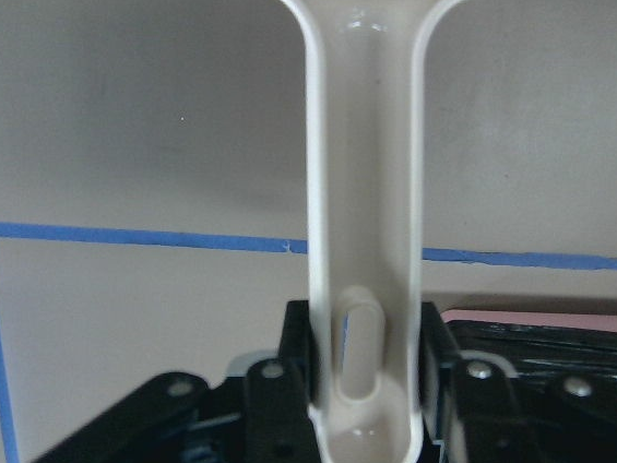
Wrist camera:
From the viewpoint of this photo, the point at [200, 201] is 321 mm away.
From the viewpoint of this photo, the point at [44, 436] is 368 mm away.
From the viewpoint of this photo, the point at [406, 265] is 145 mm away.
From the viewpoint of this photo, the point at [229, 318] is 345 mm away.
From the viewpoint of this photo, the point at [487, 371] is 108 mm away.
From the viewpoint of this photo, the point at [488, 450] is 83 mm away.
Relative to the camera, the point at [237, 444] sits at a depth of 105 mm.
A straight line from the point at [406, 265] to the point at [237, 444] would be 67 mm long.
